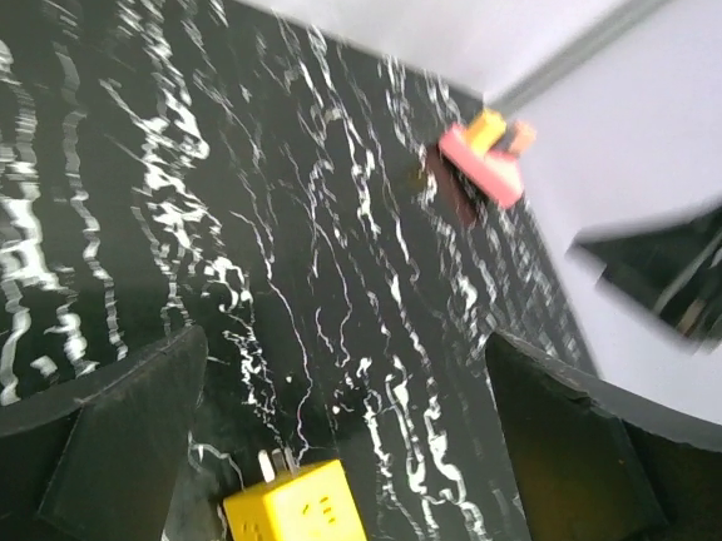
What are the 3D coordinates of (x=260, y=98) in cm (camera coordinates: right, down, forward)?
(-10.1, -17.2, 49.1)

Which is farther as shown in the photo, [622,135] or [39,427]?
[622,135]

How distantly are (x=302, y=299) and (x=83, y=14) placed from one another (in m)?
0.292

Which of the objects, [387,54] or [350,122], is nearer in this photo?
[350,122]

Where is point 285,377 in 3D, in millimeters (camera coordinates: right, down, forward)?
(-59, 84, 378)

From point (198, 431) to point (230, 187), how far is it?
0.205 meters

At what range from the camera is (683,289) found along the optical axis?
0.309m

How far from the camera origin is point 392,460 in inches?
16.28

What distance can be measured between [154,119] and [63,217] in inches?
4.80

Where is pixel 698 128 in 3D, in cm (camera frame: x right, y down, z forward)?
(46.5, -19.6, 68.0)

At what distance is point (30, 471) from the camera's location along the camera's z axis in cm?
6.7

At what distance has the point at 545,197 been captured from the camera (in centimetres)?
83.2

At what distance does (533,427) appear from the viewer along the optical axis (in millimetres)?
112

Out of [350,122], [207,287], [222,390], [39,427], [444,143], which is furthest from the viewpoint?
[444,143]

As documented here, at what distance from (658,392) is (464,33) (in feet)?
1.929

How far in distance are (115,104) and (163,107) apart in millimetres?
40

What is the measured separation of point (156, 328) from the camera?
328 millimetres

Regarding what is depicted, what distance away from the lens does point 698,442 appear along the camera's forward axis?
0.222 feet

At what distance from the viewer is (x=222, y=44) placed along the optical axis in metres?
0.486

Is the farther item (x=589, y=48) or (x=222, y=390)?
(x=589, y=48)

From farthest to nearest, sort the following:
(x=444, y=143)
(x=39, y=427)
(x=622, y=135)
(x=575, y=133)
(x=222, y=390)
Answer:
(x=575, y=133)
(x=622, y=135)
(x=444, y=143)
(x=222, y=390)
(x=39, y=427)

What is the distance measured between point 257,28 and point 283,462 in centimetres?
44.8

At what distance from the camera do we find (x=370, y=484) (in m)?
0.389
